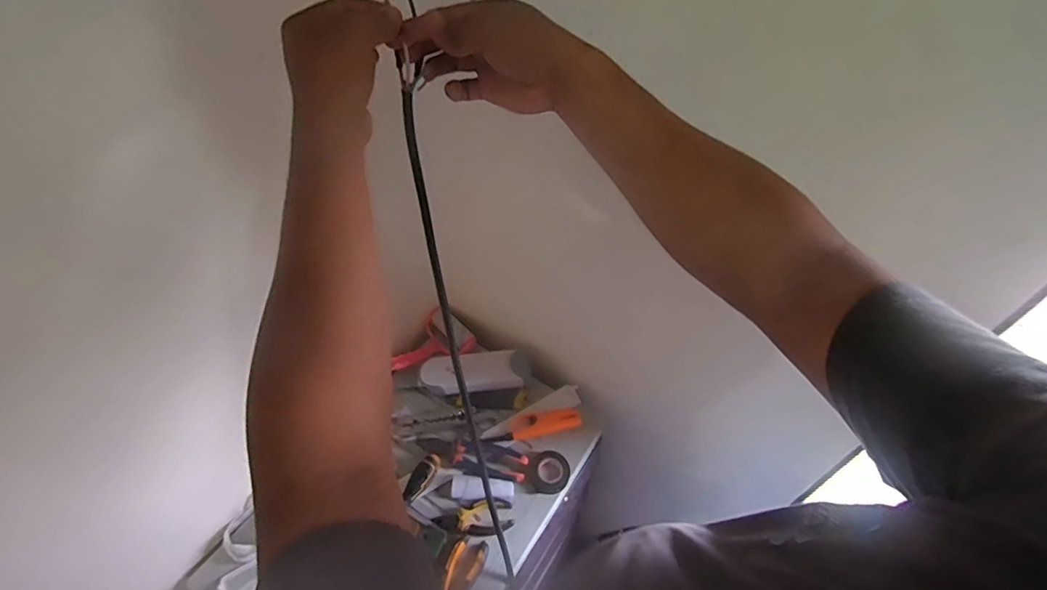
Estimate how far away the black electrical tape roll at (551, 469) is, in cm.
85.1
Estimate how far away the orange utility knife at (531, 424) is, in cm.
90.5
